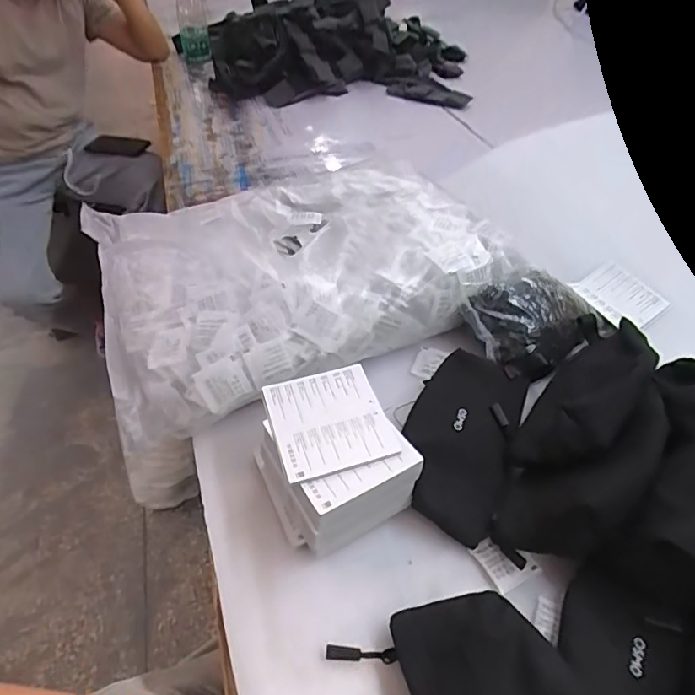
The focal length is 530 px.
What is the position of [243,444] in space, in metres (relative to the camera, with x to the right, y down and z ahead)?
(-0.097, 0.090, 0.492)

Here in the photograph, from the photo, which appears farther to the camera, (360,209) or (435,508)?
(360,209)

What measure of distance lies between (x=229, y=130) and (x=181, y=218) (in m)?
0.546

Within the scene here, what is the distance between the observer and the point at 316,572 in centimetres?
41.1

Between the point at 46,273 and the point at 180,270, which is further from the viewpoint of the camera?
the point at 46,273

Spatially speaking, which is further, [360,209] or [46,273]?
[46,273]

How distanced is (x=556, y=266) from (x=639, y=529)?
0.662 meters

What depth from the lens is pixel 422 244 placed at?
0.584 m

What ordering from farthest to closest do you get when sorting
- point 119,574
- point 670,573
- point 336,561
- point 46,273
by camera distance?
1. point 46,273
2. point 119,574
3. point 336,561
4. point 670,573

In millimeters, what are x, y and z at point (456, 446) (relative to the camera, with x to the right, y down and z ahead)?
(95, 86, 458)

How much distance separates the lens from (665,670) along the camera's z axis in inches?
13.72

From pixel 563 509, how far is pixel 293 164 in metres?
0.785

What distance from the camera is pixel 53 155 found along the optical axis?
138.9 centimetres

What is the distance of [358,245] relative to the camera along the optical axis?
58.6 cm

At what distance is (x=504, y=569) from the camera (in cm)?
40.3

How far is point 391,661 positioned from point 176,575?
101.4cm

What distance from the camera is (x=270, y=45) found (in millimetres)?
1149

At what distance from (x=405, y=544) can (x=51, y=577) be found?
3.873 ft

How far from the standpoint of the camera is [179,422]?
0.487m

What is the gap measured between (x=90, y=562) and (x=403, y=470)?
116.9 centimetres

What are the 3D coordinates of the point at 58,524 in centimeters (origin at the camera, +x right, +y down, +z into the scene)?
(-72.7, 44.5, 132.5)

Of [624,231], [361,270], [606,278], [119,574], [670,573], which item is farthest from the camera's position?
[119,574]

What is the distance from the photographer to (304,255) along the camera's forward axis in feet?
1.820
